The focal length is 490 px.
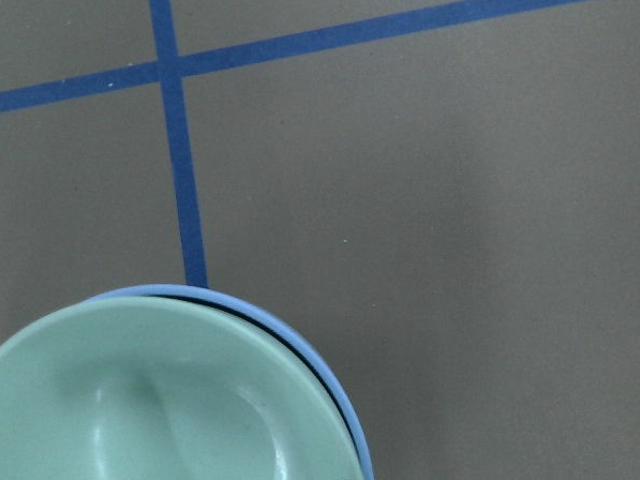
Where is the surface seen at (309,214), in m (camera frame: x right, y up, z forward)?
(-0.005, 0.011, 0.220)

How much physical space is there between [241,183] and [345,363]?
0.304 feet

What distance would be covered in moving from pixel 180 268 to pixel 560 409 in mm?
175

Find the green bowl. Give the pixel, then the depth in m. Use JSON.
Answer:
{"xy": [137, 415], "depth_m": 0.192}

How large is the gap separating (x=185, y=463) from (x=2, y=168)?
0.162 m

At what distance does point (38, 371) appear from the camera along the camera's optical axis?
6.84 inches

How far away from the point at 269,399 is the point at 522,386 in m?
0.107

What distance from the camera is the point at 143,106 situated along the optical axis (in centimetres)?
22.9

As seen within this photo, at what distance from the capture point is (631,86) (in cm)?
21.0

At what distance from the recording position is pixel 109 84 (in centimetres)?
23.1

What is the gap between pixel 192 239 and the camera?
225mm

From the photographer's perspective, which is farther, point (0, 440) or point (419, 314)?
point (419, 314)

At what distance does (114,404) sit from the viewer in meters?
0.189

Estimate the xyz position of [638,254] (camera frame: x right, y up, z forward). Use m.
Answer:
(0.133, -0.006, 0.207)

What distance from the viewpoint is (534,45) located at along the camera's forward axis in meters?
0.214

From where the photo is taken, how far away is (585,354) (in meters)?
0.207

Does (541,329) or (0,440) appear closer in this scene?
(0,440)

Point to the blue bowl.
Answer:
(295, 336)
